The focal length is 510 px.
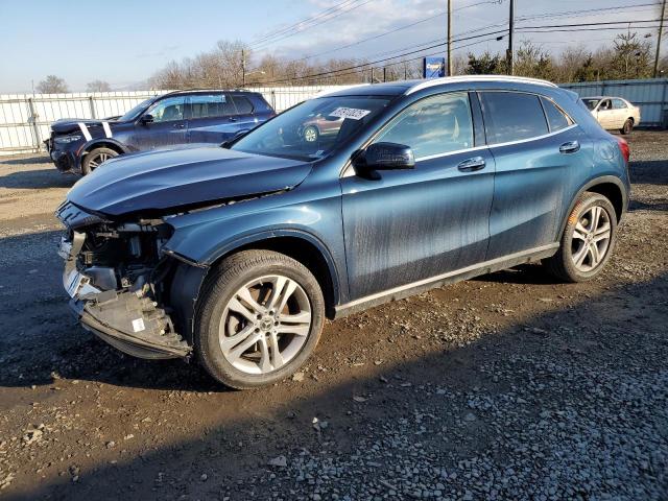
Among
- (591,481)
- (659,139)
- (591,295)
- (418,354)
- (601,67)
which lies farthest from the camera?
(601,67)

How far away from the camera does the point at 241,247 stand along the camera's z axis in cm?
309

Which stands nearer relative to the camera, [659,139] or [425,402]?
[425,402]

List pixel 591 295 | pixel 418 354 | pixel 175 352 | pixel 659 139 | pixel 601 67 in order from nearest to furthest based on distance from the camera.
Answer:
pixel 175 352 < pixel 418 354 < pixel 591 295 < pixel 659 139 < pixel 601 67

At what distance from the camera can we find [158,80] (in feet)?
251

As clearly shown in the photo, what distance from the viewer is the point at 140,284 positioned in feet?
9.73

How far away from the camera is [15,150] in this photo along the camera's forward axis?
2173cm

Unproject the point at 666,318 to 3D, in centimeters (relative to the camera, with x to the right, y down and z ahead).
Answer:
(260, 54, 402)

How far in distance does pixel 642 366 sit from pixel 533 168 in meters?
1.70

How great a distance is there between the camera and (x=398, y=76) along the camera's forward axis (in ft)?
183

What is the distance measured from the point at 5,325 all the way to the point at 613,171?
17.8ft

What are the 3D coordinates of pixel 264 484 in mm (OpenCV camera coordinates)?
(-325, 1098, 2408)

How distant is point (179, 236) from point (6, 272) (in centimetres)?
369

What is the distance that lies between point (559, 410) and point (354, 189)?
70.3 inches

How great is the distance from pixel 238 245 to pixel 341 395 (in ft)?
3.60

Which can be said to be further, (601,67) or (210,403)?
(601,67)

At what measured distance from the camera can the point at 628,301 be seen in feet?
14.4

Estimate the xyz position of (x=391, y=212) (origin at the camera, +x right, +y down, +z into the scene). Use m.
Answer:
(0.39, -0.26, 3.48)

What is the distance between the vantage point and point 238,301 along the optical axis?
9.97 feet

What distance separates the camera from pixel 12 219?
8344 millimetres

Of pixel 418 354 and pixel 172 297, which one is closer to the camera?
pixel 172 297

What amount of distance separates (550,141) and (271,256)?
2.72 meters

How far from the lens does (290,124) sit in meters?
4.30
